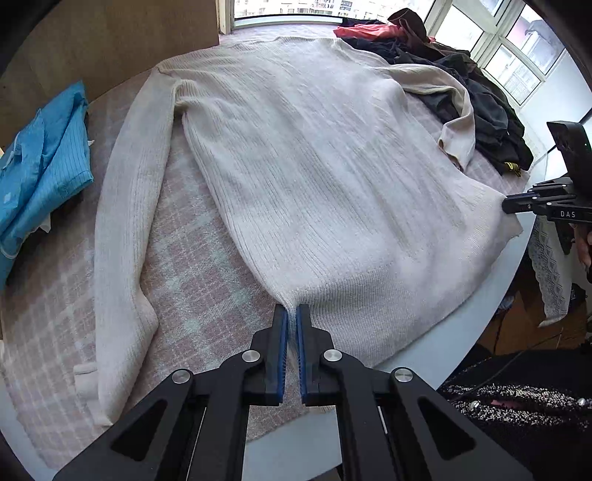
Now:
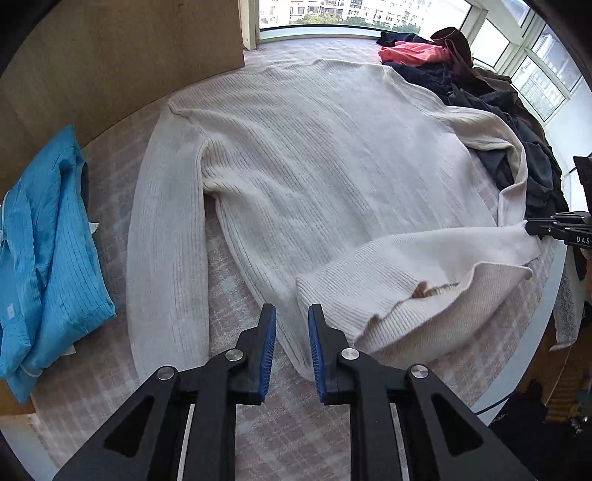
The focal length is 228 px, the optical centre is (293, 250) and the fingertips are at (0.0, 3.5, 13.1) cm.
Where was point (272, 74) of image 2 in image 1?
[239, 47]
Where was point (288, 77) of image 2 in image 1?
[251, 48]
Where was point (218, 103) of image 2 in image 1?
[193, 65]
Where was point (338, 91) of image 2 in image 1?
[289, 55]
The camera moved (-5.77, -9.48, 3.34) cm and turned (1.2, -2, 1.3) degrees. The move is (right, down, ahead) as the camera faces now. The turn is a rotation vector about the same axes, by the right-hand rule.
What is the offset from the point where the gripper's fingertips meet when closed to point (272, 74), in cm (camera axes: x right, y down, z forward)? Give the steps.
Same point in image 1: (239, 47)
Lens distortion: too large to triangulate
Depth by eye: about 21.4 cm
Right of the camera: about -2.6 cm
Down from the camera: about -21.2 cm
From the fingertips = (right, down, depth) - fingertips = (-2.6, -21.2, 21.4) - (0.0, 3.5, 13.1) = (-2.6, -24.7, 8.3) cm
Would closing now pinch that exact spot? no
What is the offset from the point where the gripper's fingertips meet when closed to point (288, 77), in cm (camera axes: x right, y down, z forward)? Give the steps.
Same point in image 1: (251, 48)
Lens distortion: too large to triangulate
Depth by eye: about 21.3 cm
Right of the camera: about -0.5 cm
Down from the camera: about -20.5 cm
From the fingertips = (right, down, depth) - fingertips = (-0.5, -20.5, 21.3) - (0.0, 3.5, 13.1) = (-0.5, -24.0, 8.2) cm
Would closing now pinch that exact spot? no
